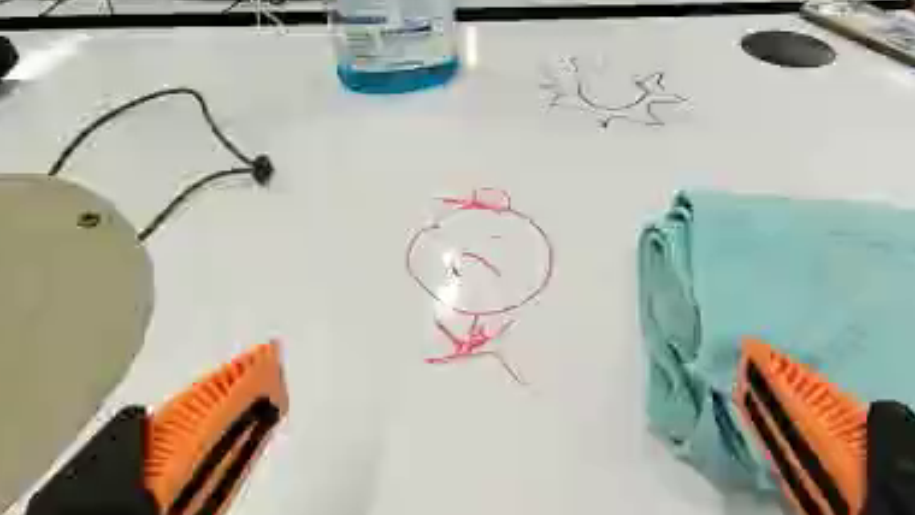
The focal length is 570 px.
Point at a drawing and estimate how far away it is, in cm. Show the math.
Location: (485, 258)
Opposite edges: (406, 264), (538, 293)
Apparent size = √((538 - 406)² + (293 - 264)²) = 135 px
Actual size ≈ 8.1 cm
Distance from the camera = focal length × actual size / apparent size = 570 × 8.1 / 135 = 34.2 cm
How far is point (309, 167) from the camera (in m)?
0.424
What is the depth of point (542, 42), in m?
0.601
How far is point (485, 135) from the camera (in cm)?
45.9
